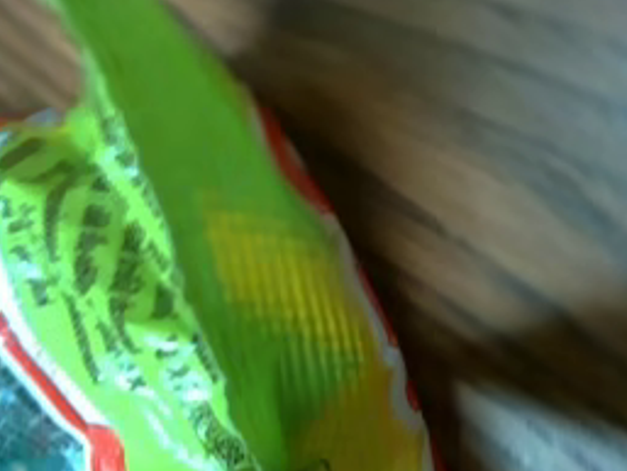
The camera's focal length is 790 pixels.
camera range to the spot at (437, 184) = 4.1 inches
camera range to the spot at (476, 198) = 4.0 inches
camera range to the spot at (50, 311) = 4.2 inches
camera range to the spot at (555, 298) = 3.9 inches
